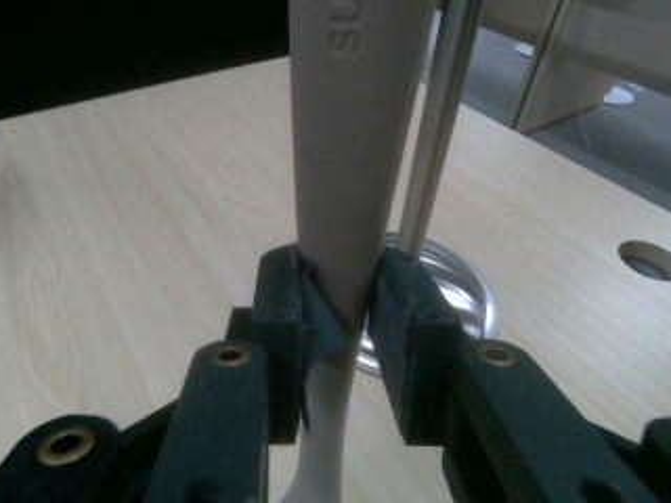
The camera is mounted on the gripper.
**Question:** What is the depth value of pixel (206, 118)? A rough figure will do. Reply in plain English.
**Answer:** In camera coordinates, pixel (206, 118) has a depth of 53 cm.

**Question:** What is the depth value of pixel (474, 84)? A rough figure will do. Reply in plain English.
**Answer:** In camera coordinates, pixel (474, 84) has a depth of 230 cm.

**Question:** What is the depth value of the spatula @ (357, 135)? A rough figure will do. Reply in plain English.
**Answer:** In camera coordinates, the spatula @ (357, 135) has a depth of 7 cm.

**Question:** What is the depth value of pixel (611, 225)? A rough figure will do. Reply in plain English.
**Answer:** In camera coordinates, pixel (611, 225) has a depth of 44 cm.

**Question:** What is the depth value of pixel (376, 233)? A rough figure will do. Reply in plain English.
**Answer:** In camera coordinates, pixel (376, 233) has a depth of 9 cm.

